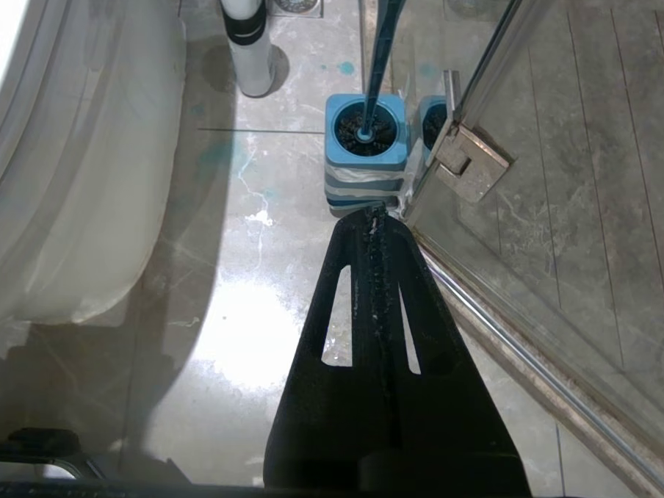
How far off is point (157, 249) from point (182, 388), in inches? Leave out the unit.
7

I'd like to know the distance between point (275, 387) and point (135, 405). Measure in inches. Leave out the unit.
7

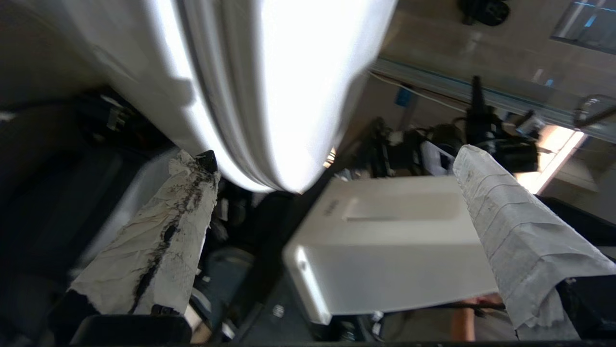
How far off is point (409, 91) from point (118, 211), in inches? Leave out the unit.
40

I'd like to know the distance between point (433, 156) and point (468, 126). Measure in inches. Leave out the unit.
3

